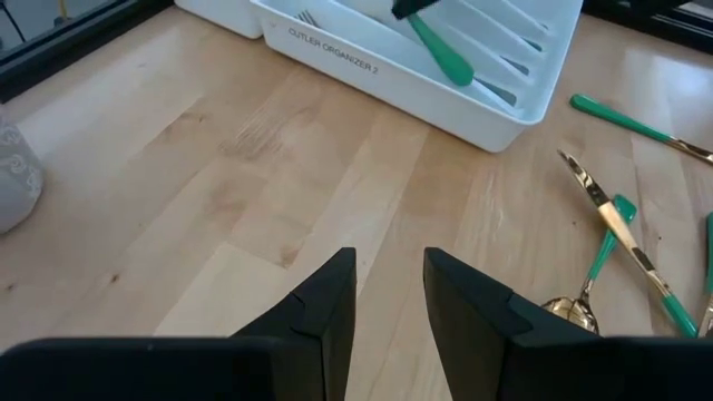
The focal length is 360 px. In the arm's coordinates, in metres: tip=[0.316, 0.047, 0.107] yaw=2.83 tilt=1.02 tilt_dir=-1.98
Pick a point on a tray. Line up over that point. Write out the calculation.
Tray: at (446, 100)
Going straight down, the gripper lands at: (346, 366)
Error right in the image ≈ 0.073 m
Error up in the image ≈ 0.199 m
Image right, in the arm's axes = (cos(yaw), sin(yaw)) = (cos(2.83), sin(2.83)) = (-0.952, 0.307)
Image up, in the arm's axes = (-sin(yaw), cos(yaw)) = (-0.307, -0.952)
Move = error right × image right + error up × image up = 0.073 × (-0.952, 0.307) + 0.199 × (-0.307, -0.952) = (-0.131, -0.167) m
Goal = tip + move = (0.316, 0.047) + (-0.131, -0.167) = (0.185, -0.120) m
Distance to move = √((-0.131)² + (-0.167)²) = 0.212 m
Lined up before the move (within 0.02 m)? 0.212 ≥ 0.02, so no
